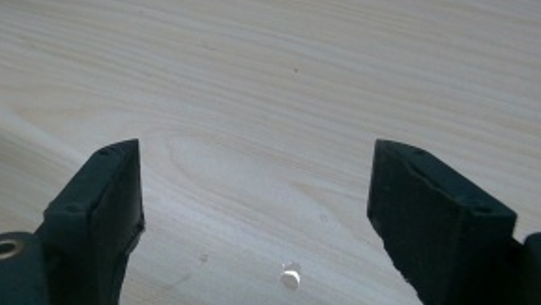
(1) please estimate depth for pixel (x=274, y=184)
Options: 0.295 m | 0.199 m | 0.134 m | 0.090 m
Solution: 0.199 m
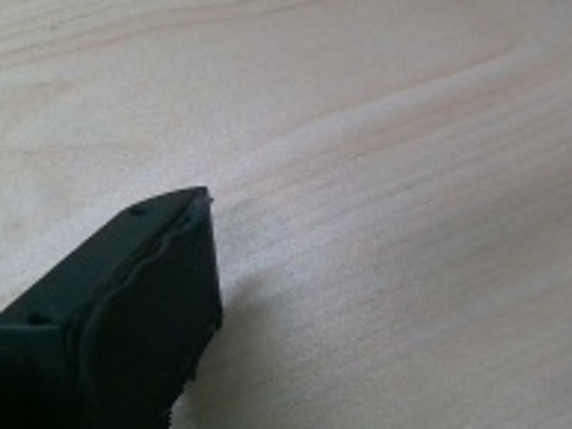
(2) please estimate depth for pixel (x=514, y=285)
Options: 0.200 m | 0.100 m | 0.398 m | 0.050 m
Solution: 0.100 m
